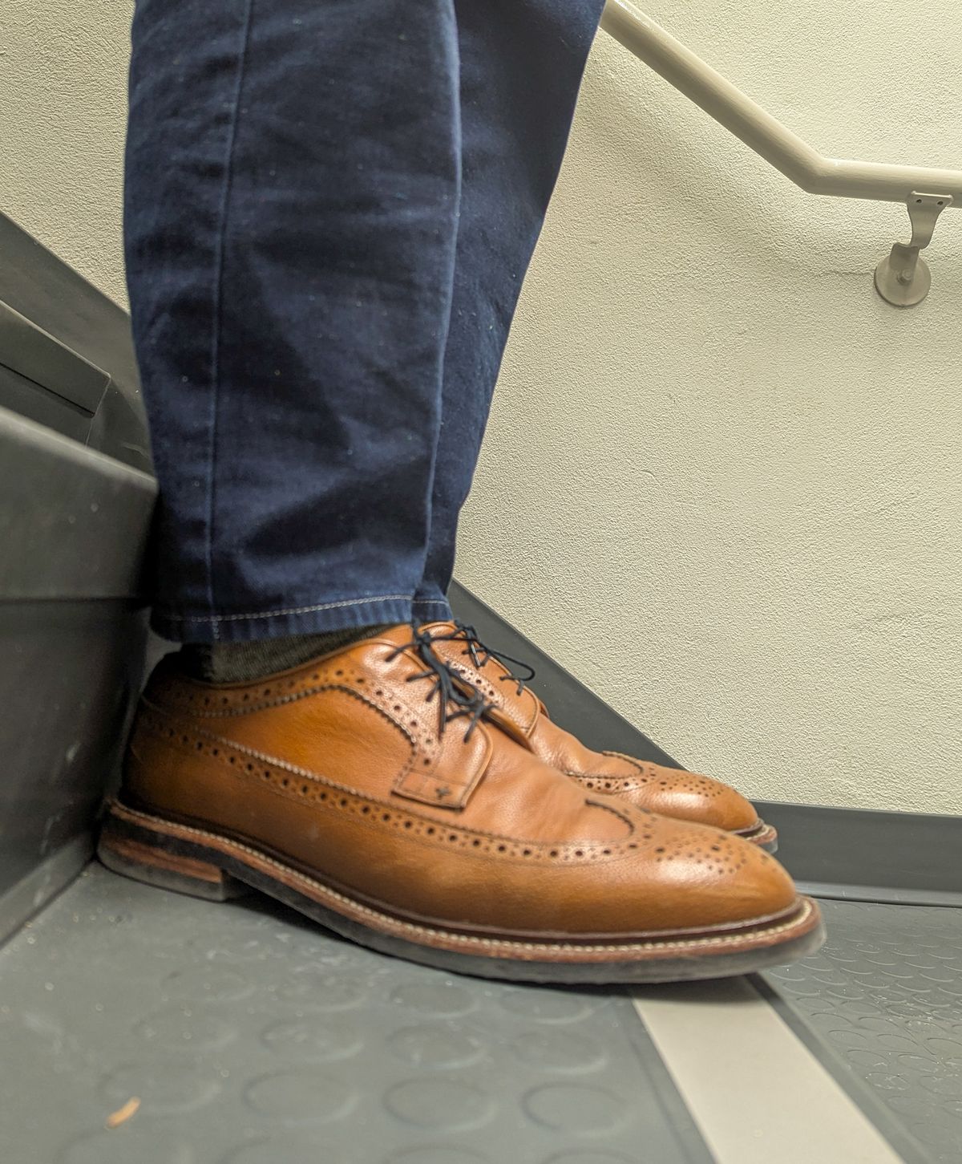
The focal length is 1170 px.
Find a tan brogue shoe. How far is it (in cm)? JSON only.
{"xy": [430, 830], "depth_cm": 47.5}
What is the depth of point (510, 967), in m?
0.453
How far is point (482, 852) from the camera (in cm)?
46.7
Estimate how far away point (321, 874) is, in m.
0.488
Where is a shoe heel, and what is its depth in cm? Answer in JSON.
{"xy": [167, 867], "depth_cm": 51.5}
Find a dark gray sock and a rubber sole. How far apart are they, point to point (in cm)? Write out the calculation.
Dark gray sock: at (264, 653), depth ≈ 51.3 cm
Rubber sole: at (430, 941), depth ≈ 46.4 cm
Offset in the image plane ≈ 13.4 cm
Depth offset = 51.3 - 46.4 = 4.9 cm
Total distance = sqrt(offset in the image plane^2 + depth offset^2) = sqrt(13.4^2 + 4.9^2) = 14.3 cm
